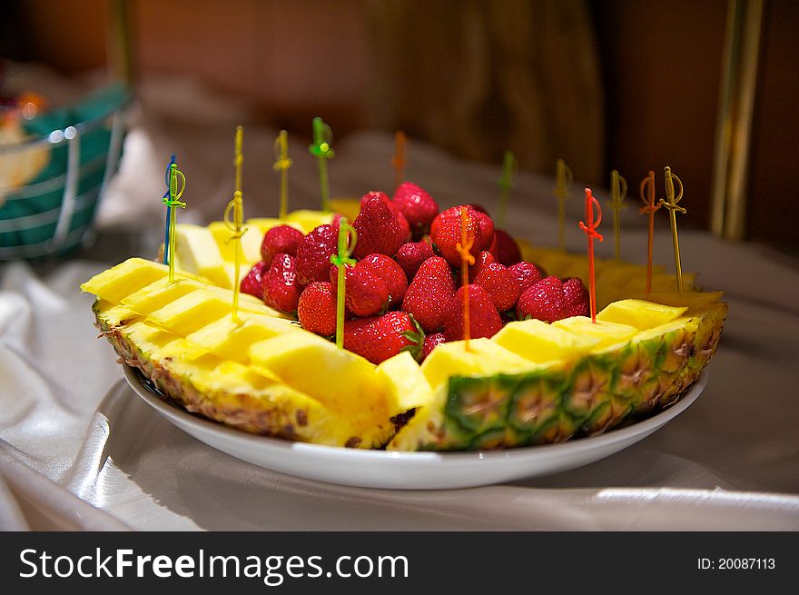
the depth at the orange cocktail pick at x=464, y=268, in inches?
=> 24.5 in.
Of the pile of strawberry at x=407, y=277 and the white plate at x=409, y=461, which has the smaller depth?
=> The white plate.
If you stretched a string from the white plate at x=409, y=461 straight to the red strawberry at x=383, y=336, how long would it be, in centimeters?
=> 8.7 cm.
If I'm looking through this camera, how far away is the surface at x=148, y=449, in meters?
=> 0.695 m.
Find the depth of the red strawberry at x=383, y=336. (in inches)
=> 25.7 in.
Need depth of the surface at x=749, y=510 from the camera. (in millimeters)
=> 617 mm.
